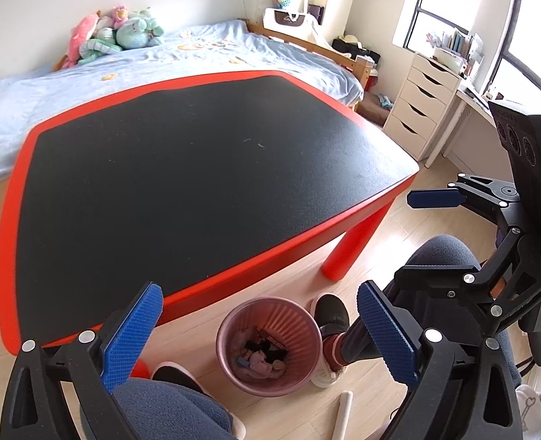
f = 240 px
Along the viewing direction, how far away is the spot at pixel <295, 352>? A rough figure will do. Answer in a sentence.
It's 53 centimeters away.

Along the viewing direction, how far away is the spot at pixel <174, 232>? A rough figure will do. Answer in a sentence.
It's 24 centimeters away.

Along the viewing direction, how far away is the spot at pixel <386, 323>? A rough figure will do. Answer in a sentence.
It's 8 centimeters away.

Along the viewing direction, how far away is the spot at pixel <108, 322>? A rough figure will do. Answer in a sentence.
It's 7 centimeters away.

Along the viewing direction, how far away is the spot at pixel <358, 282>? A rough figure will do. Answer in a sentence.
It's 78 centimeters away.

